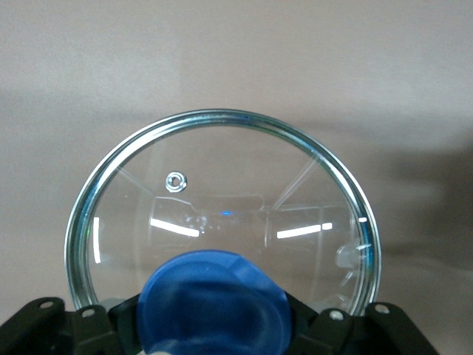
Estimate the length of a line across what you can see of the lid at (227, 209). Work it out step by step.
Real span ~ 17.5 cm
Edge pixels: (74, 206), (371, 213)
Apparent span = sqrt((371 - 74)**2 + (213 - 206)**2) = 297 px
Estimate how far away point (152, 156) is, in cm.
27.6
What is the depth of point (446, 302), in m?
0.332
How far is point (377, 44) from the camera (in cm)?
26.7
